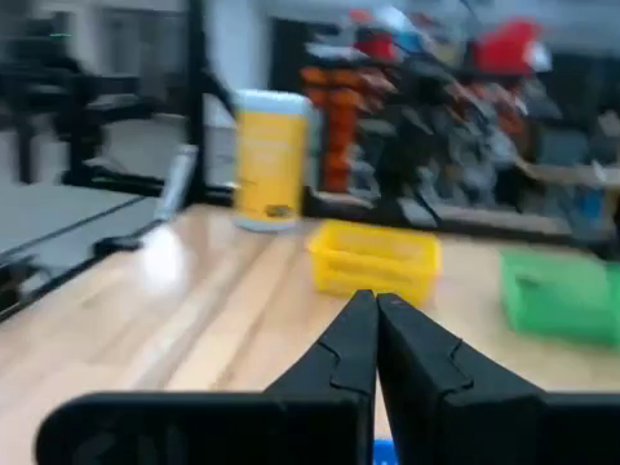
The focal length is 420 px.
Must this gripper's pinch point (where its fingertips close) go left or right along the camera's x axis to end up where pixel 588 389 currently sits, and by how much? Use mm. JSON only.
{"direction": "right", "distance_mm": 225}

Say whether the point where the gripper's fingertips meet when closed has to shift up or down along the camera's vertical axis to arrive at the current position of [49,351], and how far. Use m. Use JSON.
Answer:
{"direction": "down", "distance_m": 0.079}

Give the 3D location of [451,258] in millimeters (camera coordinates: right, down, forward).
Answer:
(207, 39, 600)

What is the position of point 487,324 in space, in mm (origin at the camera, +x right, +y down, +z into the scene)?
(190, 99, 436)

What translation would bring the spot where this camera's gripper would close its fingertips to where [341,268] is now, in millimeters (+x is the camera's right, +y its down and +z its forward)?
(20, 21, 367)

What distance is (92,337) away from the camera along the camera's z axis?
1.231 feet

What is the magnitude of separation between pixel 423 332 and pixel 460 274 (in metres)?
0.506

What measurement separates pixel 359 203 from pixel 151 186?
1.300 feet

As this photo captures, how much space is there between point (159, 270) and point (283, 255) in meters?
0.157

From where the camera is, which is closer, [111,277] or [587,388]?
[587,388]

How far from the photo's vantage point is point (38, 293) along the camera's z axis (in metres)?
0.437

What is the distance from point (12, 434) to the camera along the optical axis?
0.277 metres

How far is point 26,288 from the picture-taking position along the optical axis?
43.8 cm

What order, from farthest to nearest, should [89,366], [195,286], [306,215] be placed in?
1. [306,215]
2. [195,286]
3. [89,366]

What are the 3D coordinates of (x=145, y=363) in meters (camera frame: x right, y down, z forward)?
(-0.134, 0.107, 0.348)

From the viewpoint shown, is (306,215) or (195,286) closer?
(195,286)

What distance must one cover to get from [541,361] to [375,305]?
0.371 meters

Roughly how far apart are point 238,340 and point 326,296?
0.400ft

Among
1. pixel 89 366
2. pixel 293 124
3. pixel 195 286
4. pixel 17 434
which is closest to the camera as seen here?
pixel 17 434

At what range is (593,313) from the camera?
0.413 metres

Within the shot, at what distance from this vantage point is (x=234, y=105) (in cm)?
62.8

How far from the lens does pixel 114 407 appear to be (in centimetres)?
3.6

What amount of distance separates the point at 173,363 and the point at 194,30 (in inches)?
22.08

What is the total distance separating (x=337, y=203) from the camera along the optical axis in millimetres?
752

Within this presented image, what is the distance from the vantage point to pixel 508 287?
451 millimetres

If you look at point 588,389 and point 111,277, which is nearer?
point 588,389

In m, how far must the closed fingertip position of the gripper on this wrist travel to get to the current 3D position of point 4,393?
0.323
